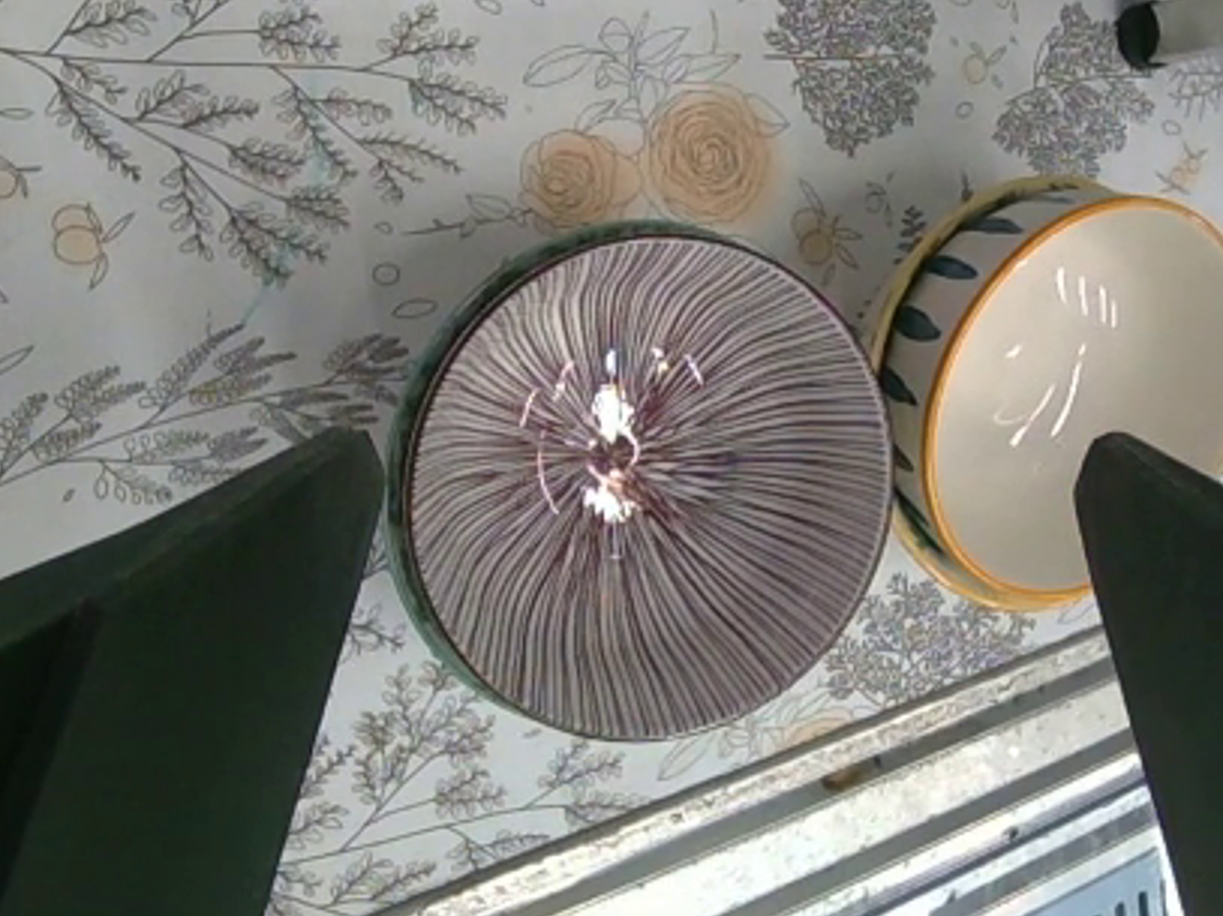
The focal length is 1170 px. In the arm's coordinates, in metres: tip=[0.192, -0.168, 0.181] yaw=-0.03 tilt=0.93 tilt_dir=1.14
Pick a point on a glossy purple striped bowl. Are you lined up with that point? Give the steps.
Glossy purple striped bowl: pixel (641, 454)
Spot straight below the gripper: (480, 361)
Offset right in the picture ~ 0.049 m
Offset up in the picture ~ -0.029 m
Picture right, in the arm's axes = (cos(yaw), sin(yaw)) = (cos(-0.03), sin(-0.03)) = (1.000, -0.030)
Picture up, in the arm's axes = (-sin(yaw), cos(yaw)) = (0.030, 1.000)
Move = offset right * picture right + offset up * picture up = 0.049 * (1.000, -0.030) + (-0.029) * (0.030, 1.000) = (0.048, -0.030) m
New position = tip + move = (0.192, -0.168) + (0.048, -0.030) = (0.240, -0.198) m
Distance to move = sqrt(0.048**2 + (-0.030)**2) = 0.057 m
Lined up (within 0.02 m)? 0.057 >= 0.02, so no
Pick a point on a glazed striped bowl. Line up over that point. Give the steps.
Glazed striped bowl: pixel (1077, 313)
Spot straight below the gripper: (480, 361)
Offset right in the picture ~ 0.175 m
Offset up in the picture ~ 0.005 m
Picture right, in the arm's axes = (cos(yaw), sin(yaw)) = (cos(-0.03), sin(-0.03)) = (1.000, -0.030)
Picture up, in the arm's axes = (-sin(yaw), cos(yaw)) = (0.030, 1.000)
Move = offset right * picture right + offset up * picture up = 0.175 * (1.000, -0.030) + 0.005 * (0.030, 1.000) = (0.175, 0.000) m
New position = tip + move = (0.192, -0.168) + (0.175, 0.000) = (0.367, -0.168) m
Distance to move = sqrt(0.175**2 + 0.000**2) = 0.175 m
Lined up already (within 0.02 m)? 0.175 >= 0.02, so no
